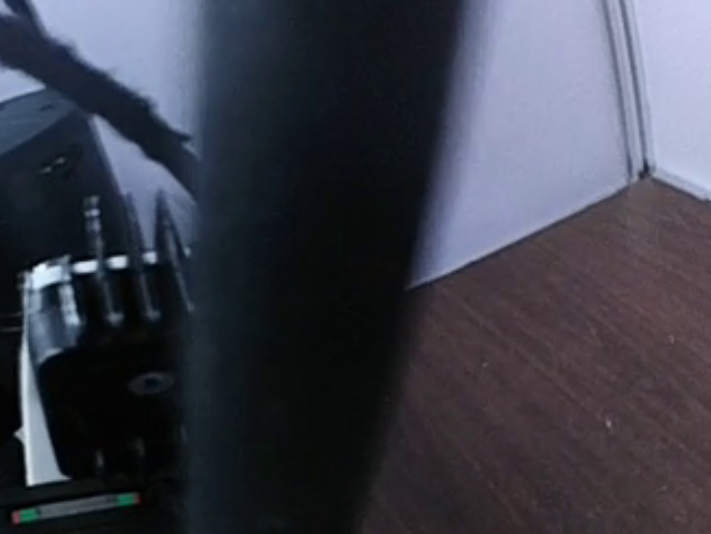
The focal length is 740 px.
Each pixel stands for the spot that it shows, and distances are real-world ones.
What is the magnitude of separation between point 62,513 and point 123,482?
1.6cm

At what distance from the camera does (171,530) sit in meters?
0.15

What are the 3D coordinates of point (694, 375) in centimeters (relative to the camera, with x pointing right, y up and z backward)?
(27.1, -8.2, -54.3)

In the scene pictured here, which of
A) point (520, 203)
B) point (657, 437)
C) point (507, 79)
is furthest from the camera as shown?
point (520, 203)

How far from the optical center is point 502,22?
0.75 m

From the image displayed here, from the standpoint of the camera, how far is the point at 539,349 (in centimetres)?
62.4

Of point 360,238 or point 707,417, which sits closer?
point 360,238

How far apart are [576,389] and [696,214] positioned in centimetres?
28.7

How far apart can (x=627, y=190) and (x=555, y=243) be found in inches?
5.06

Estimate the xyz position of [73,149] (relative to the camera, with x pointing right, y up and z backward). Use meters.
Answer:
(-0.075, 0.032, -0.187)

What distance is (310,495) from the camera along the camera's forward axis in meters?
0.04

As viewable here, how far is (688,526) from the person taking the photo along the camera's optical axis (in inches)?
16.99

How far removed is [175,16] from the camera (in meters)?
0.62

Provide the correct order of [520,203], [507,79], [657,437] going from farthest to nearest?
[520,203], [507,79], [657,437]

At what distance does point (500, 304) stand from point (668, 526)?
11.68 inches

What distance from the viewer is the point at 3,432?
23.9 centimetres

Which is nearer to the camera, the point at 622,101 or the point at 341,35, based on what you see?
the point at 341,35

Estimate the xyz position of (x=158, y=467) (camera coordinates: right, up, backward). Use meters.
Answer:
(-0.045, -0.047, -0.164)

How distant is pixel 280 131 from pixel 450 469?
0.53 metres

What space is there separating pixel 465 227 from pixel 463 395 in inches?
10.57

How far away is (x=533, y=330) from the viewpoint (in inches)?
25.44

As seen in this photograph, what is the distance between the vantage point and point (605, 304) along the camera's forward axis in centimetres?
65.0

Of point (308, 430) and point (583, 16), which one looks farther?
point (583, 16)
